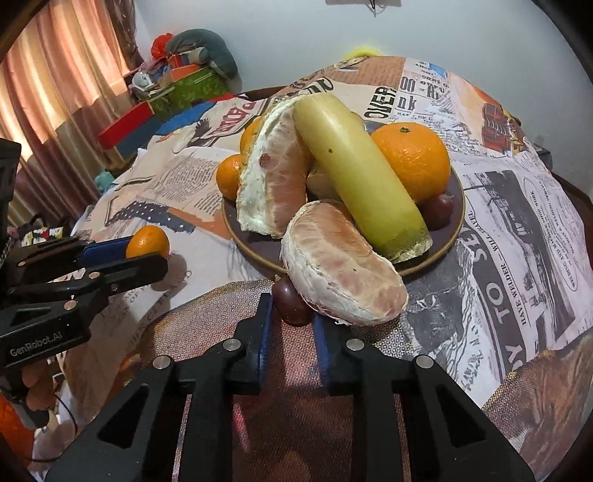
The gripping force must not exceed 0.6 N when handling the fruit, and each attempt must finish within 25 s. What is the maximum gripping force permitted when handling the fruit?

The maximum permitted gripping force is 0.6 N.

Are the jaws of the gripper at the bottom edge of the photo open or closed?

Partly open

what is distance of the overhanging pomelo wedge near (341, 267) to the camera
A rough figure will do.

9 cm

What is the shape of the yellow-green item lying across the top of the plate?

It is elongated and roughly cylindrical.

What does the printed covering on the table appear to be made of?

Newspaper sheets

